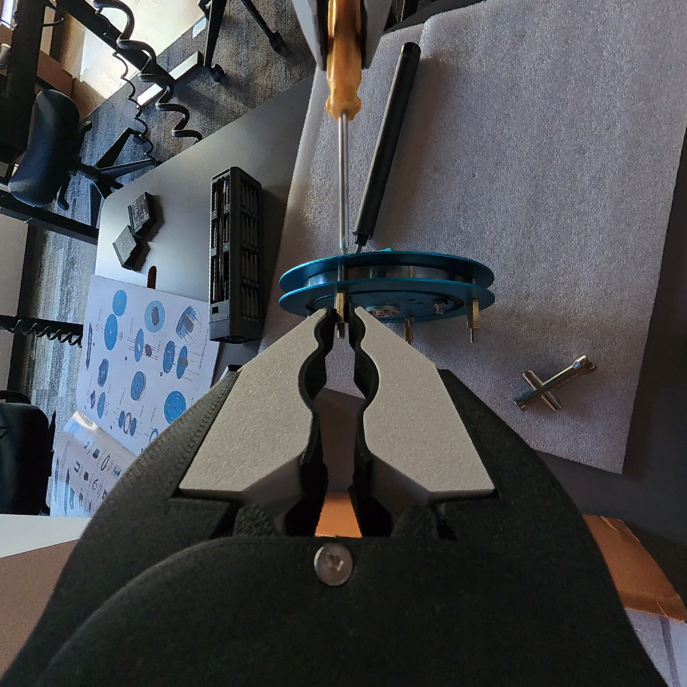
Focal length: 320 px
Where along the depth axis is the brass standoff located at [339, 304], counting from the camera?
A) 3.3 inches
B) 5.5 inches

B) 5.5 inches

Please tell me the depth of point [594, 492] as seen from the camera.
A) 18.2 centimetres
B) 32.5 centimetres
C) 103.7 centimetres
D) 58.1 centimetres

A) 18.2 centimetres

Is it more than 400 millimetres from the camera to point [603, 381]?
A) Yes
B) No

B) No

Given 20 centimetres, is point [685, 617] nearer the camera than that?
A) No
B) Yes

B) Yes

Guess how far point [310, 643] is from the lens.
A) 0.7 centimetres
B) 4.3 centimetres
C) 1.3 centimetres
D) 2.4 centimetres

B) 4.3 centimetres

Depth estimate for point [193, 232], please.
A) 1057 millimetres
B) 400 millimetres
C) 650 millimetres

B) 400 millimetres

